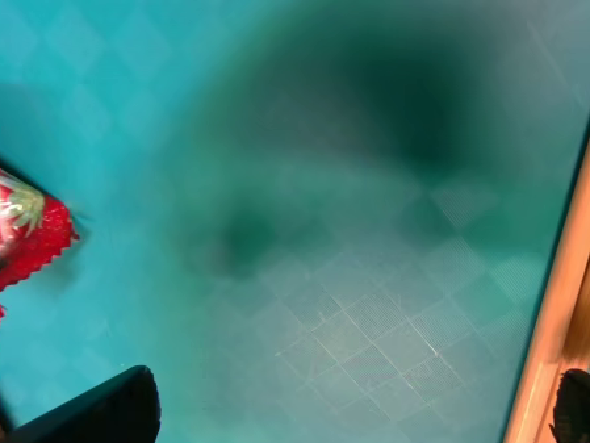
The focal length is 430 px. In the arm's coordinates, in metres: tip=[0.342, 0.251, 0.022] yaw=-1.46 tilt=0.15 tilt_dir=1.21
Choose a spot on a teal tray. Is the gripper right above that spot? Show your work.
Teal tray: pixel (304, 155)
Where the gripper would land: (366, 329)
Gap right in the image ≈ -0.016 m
Gap up in the image ≈ 0.048 m
Image right, in the arm's axes = (cos(yaw), sin(yaw)) = (cos(-1.46), sin(-1.46)) = (0.111, -0.994)
Image up, in the arm's axes = (-sin(yaw), cos(yaw)) = (0.994, 0.111)
Move = gap right × image right + gap up × image up = -0.016 × (0.111, -0.994) + 0.048 × (0.994, 0.111) = (0.046, 0.021) m
Goal = tip + move = (0.342, 0.251) + (0.046, 0.021) = (0.388, 0.272) m
Length of the move = √(0.046² + 0.021²) = 0.051 m
Lined up (within 0.02 m)? 0.051 ≥ 0.02, so no
